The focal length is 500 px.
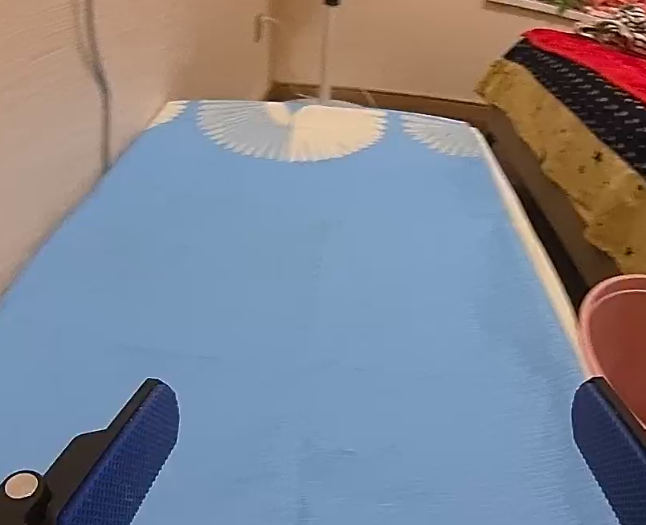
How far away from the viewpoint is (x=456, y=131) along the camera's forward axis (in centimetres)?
65.9

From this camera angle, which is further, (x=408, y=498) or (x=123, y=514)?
(x=408, y=498)

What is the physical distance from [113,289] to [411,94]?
1582mm

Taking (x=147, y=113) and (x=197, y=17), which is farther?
(x=197, y=17)

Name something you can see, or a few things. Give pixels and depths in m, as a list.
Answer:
- table [296, 321]: 0.366 m

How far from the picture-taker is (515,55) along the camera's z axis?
1188 mm

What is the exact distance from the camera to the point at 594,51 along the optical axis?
34.92 inches

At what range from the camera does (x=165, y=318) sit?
14.09 inches

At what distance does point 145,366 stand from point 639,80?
2.830ft

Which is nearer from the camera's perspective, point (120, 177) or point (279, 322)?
point (279, 322)

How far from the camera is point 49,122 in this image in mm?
402

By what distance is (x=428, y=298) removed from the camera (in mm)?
392

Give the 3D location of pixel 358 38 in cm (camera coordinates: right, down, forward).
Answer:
(11.3, -78.5, 161.8)

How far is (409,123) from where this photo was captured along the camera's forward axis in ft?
2.267

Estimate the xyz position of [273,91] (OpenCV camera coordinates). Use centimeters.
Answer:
(-18.4, -60.5, 168.6)

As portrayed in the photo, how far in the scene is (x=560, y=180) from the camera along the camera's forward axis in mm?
864

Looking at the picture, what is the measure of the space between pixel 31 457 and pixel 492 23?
1822 millimetres

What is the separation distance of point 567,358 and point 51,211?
46.9cm
